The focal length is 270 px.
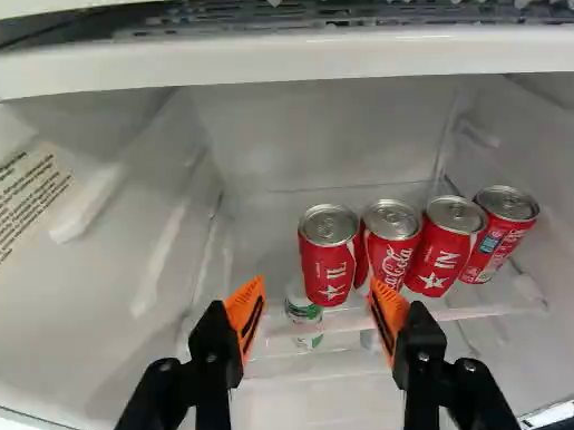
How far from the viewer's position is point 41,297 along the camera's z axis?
0.475 ft

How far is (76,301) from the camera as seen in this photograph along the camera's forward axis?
0.165 m

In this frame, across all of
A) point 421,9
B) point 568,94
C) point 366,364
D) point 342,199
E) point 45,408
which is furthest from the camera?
point 342,199

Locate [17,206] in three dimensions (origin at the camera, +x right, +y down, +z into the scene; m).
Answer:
(-0.128, -0.003, 0.140)

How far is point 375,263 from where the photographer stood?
238mm

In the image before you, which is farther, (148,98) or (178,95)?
(178,95)

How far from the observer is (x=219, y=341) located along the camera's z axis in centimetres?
12.1

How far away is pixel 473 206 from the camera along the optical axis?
23.1 cm

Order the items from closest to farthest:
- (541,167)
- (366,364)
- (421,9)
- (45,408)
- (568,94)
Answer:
(421,9) → (45,408) → (568,94) → (541,167) → (366,364)

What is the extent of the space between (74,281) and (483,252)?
0.330 meters

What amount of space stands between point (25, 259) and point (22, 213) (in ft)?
0.073

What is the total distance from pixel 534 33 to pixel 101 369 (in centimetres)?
29.2

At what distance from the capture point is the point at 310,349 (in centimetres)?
41.0

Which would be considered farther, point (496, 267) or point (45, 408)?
point (496, 267)

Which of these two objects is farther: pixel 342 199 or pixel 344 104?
pixel 342 199

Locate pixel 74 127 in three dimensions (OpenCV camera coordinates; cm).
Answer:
(-12.9, -5.2, 18.2)

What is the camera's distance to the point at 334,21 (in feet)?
0.370

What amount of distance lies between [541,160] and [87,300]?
1.338 feet

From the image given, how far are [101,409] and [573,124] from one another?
431 mm

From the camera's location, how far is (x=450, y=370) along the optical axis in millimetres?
107

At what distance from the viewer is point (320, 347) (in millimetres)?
414

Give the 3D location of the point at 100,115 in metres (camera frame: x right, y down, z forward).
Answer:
(-0.128, -0.068, 0.206)

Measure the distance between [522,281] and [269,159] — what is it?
374mm
